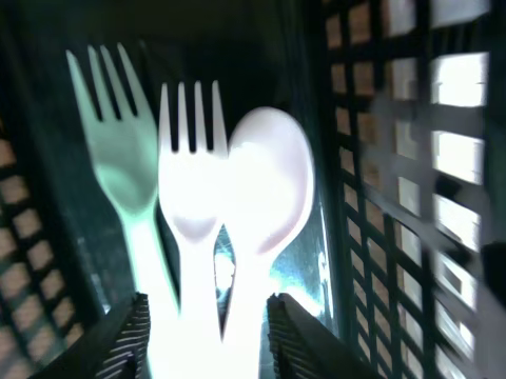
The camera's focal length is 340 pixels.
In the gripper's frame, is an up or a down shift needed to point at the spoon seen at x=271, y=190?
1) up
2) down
1
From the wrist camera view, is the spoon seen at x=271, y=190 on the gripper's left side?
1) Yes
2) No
2
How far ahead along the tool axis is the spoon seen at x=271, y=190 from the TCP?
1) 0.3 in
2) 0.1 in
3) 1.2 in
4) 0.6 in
3
